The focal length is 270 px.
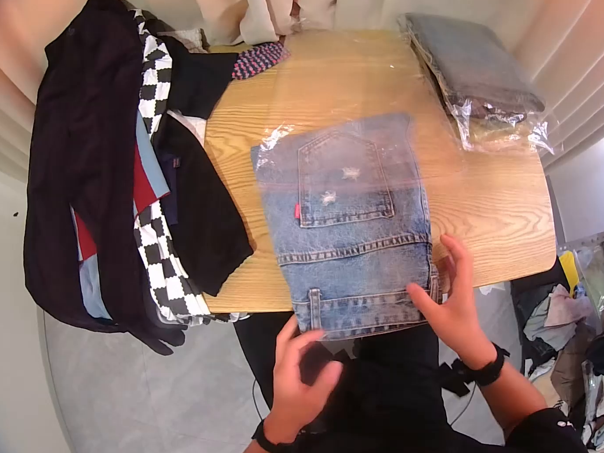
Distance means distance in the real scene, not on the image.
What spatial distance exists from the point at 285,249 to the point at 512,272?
0.380 meters

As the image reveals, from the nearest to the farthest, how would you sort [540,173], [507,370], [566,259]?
[507,370]
[540,173]
[566,259]

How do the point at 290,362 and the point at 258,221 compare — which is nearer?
the point at 290,362

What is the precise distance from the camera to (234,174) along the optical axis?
42.8cm

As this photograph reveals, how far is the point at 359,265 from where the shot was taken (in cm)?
34.6

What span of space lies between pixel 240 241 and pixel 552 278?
1.228 meters

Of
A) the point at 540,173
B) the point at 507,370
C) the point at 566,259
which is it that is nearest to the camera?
the point at 507,370

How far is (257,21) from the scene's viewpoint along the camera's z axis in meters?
0.390

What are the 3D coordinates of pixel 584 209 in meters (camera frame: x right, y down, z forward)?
(1.879, -0.111, 1.039)

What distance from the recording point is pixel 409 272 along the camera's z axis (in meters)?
0.321

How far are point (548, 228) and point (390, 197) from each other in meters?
0.357

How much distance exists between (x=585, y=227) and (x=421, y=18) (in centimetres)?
185.4

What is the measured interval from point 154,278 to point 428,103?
21.72 inches

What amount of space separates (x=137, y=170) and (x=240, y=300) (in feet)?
0.902

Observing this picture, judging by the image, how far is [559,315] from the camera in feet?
2.311

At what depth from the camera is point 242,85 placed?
48.3 cm

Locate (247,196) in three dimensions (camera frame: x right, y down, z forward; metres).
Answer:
(-0.086, -0.047, 0.416)

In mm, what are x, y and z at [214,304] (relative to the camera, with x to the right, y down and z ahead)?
(-136, 118, 383)

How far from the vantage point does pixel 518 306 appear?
885mm

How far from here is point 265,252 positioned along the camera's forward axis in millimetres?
394

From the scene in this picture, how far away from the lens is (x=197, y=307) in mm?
378

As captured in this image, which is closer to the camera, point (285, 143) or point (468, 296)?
point (468, 296)

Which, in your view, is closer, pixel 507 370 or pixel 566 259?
pixel 507 370
